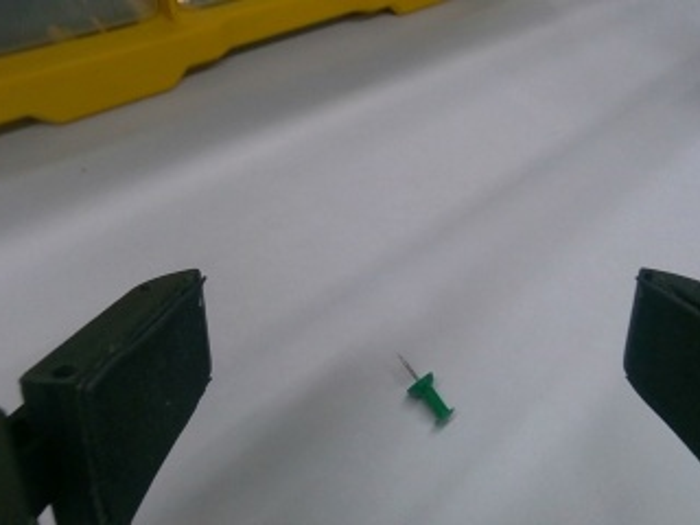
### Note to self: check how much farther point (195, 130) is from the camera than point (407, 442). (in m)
about 0.069 meters

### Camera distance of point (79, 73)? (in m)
about 0.184 meters

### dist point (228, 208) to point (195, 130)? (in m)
about 0.047 meters

